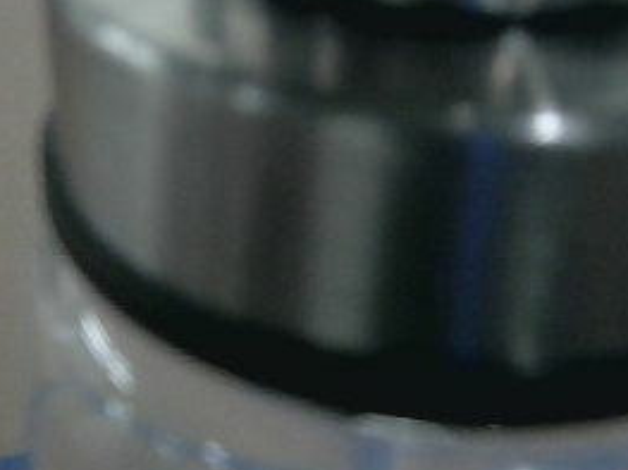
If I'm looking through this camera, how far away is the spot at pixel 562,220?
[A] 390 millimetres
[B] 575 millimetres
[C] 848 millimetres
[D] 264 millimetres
D
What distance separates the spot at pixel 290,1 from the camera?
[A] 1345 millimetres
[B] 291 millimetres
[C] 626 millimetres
B
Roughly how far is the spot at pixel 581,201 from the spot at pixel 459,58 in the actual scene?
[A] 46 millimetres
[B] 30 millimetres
A
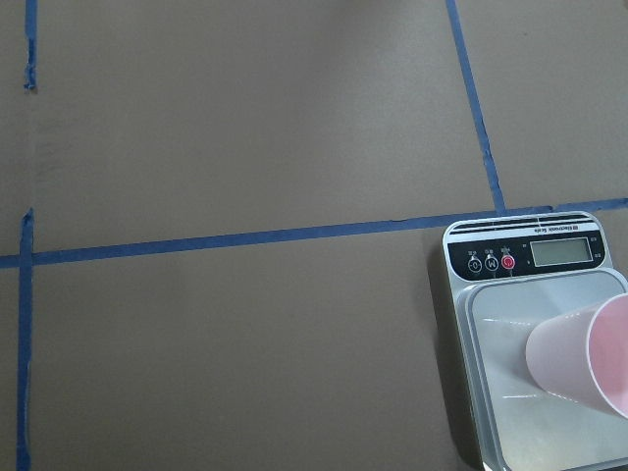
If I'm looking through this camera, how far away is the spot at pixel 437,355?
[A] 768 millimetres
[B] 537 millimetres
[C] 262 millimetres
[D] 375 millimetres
D
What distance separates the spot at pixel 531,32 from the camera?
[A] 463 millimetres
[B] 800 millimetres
A
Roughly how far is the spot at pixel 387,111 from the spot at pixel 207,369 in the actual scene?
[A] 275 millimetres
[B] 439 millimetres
A
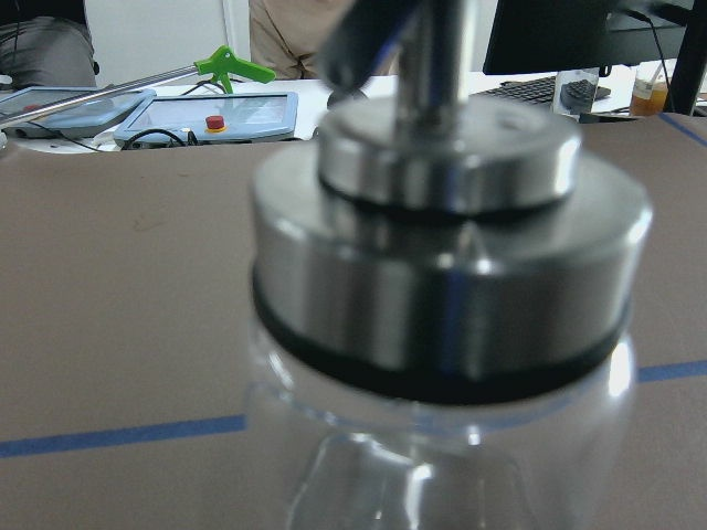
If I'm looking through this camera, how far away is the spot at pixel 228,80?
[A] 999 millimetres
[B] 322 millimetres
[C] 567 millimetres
A
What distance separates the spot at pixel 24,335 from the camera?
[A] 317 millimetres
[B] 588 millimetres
A
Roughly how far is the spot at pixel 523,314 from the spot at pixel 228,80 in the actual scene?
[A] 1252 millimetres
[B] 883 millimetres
B
